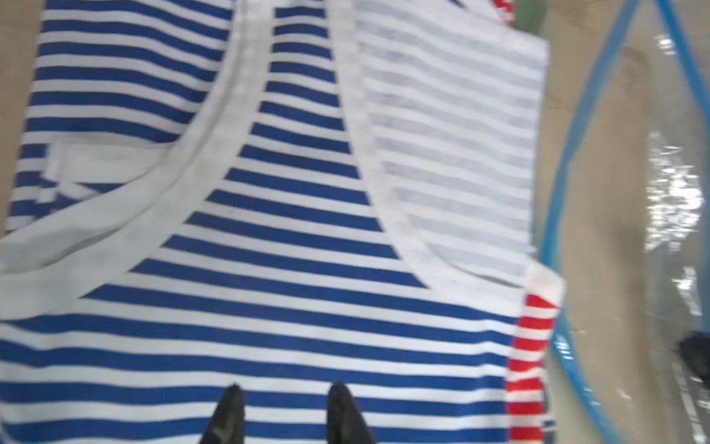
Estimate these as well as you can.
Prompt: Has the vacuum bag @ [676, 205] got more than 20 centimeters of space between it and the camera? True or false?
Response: true

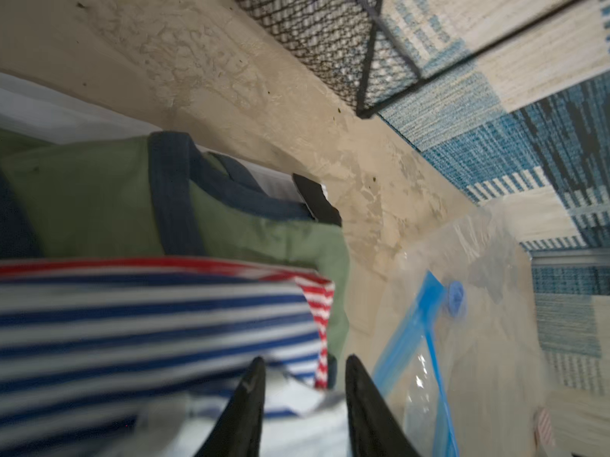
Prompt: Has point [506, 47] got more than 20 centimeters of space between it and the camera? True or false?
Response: true

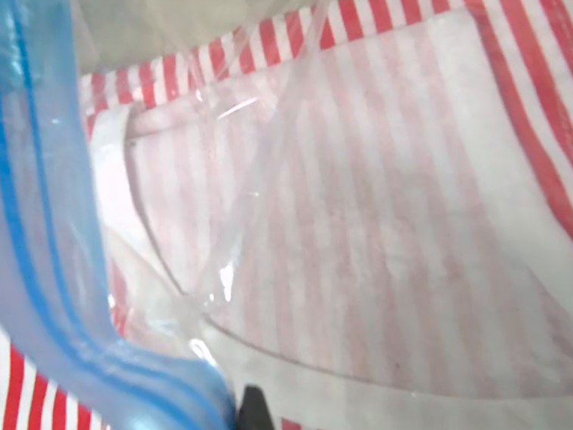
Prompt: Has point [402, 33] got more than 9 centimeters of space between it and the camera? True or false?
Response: true

